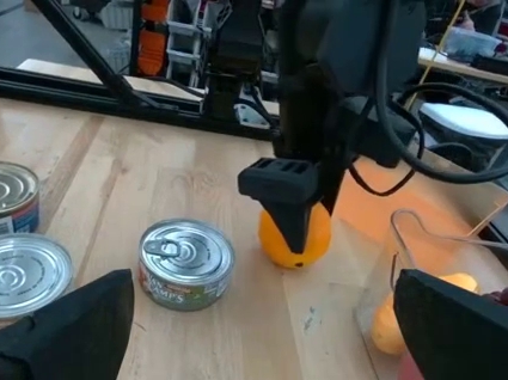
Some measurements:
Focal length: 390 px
[INFO] forward gap from the gripper tips along the gripper's pointing direction to the orange @ (318, 239): 10 inches
[INFO] required lateral move for the orange @ (318, 239): Right
